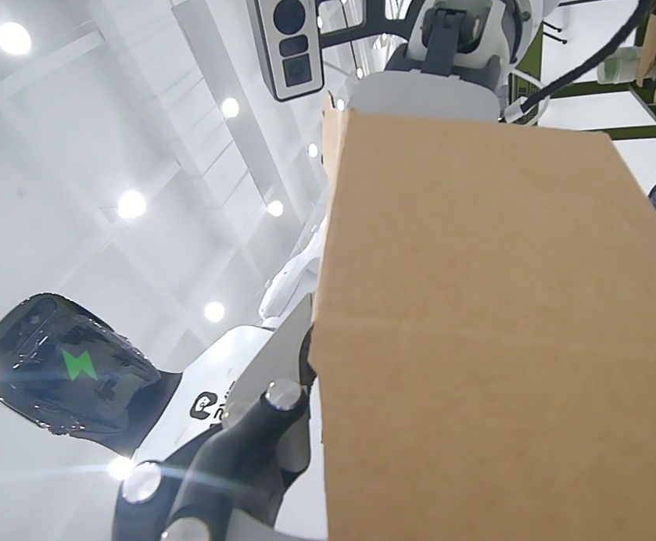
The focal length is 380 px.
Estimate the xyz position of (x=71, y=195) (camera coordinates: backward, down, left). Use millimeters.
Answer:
(-3263, -650, 2210)

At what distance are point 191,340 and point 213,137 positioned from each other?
2253 millimetres

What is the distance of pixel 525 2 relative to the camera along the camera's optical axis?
211mm

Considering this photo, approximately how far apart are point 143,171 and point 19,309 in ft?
12.25

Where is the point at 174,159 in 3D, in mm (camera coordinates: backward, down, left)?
(-4040, -1182, 1624)

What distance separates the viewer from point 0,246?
9.349ft

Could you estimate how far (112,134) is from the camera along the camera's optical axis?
3549 millimetres

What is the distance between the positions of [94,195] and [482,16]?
12.940ft

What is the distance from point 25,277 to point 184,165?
1.83 meters

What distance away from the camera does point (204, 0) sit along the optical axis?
386.8cm

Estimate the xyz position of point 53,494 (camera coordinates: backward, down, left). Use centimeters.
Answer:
(-300.5, 187.0, 231.2)

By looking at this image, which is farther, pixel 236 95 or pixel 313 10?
pixel 236 95

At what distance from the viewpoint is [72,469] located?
3.13m

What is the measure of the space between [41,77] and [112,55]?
726 millimetres

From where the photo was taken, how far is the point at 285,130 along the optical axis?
4875mm

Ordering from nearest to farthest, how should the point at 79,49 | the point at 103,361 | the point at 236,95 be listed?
the point at 103,361 → the point at 79,49 → the point at 236,95

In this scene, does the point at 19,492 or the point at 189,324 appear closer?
the point at 19,492

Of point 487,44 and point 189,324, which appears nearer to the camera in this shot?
point 487,44

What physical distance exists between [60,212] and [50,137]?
0.62m

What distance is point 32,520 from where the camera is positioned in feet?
9.43

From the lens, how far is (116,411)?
1.643 feet

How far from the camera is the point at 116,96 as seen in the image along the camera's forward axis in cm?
358.6

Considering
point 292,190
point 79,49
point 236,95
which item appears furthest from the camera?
point 292,190
